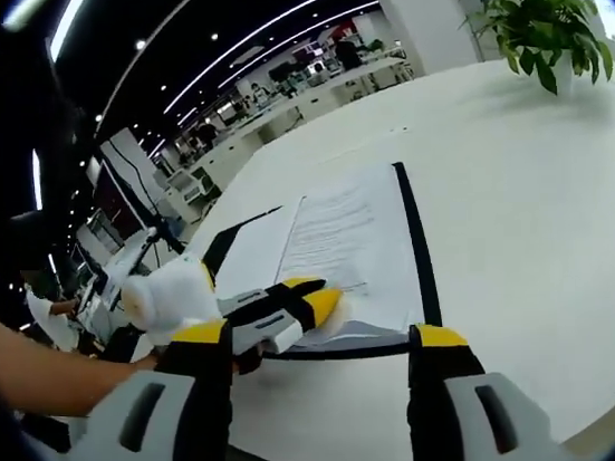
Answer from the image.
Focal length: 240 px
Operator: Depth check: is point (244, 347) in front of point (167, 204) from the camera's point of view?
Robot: yes
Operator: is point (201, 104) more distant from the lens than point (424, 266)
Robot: yes
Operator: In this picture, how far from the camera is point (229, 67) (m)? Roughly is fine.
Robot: 4.7 meters
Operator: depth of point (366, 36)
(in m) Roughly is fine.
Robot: 4.5 meters
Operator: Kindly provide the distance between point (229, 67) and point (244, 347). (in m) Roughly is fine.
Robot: 6.5 meters
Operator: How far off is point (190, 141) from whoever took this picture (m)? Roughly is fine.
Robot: 4.9 meters
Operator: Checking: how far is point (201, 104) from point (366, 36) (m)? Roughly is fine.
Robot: 4.7 meters
